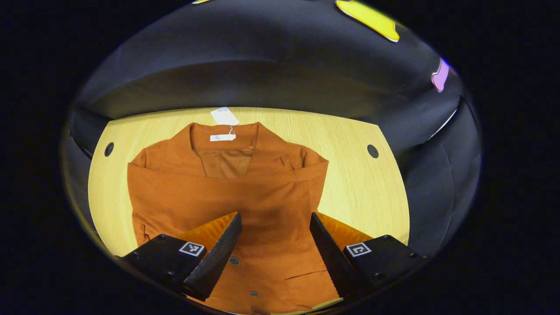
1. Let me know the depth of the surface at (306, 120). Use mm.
That's 350 millimeters.
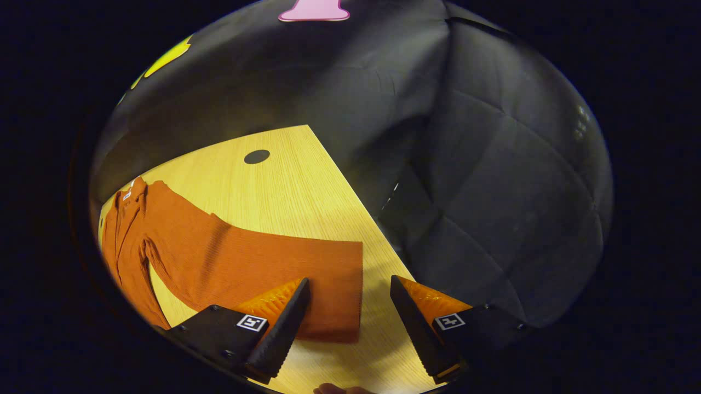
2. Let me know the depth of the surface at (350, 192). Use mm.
That's 252 millimeters.
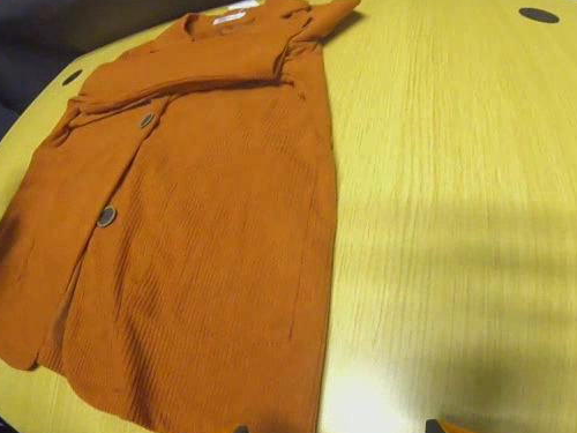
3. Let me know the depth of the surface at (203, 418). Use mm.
That's 179 millimeters.
